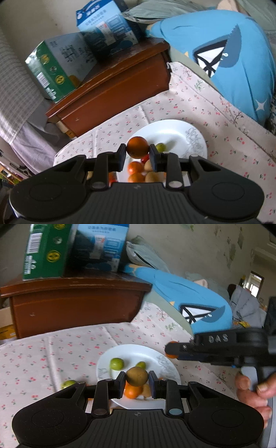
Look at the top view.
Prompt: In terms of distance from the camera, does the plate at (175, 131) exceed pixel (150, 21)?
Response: No.

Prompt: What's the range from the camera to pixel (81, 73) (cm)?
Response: 43.4 centimeters.

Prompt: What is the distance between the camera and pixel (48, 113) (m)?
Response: 0.400 meters.

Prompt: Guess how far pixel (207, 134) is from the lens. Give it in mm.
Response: 256 millimeters.

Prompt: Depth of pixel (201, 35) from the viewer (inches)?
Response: 6.7 inches.

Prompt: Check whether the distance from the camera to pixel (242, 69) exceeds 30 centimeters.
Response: No.

